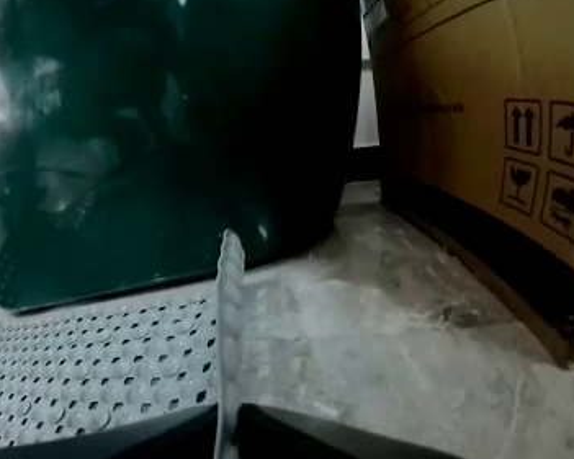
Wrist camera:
distance camera the bath mat at pixel (66,365)
Give it in centimetres.
17.1 centimetres

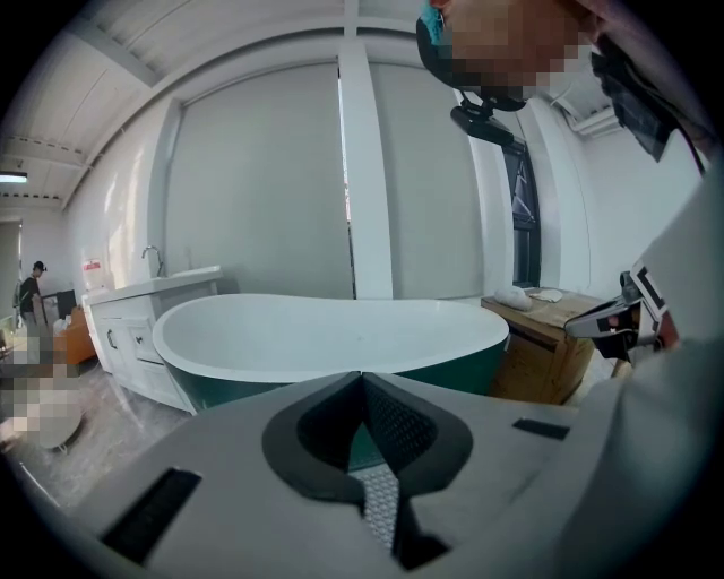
distance camera the tub at pixel (329,334)
Give it in centimetres.
87.8 centimetres

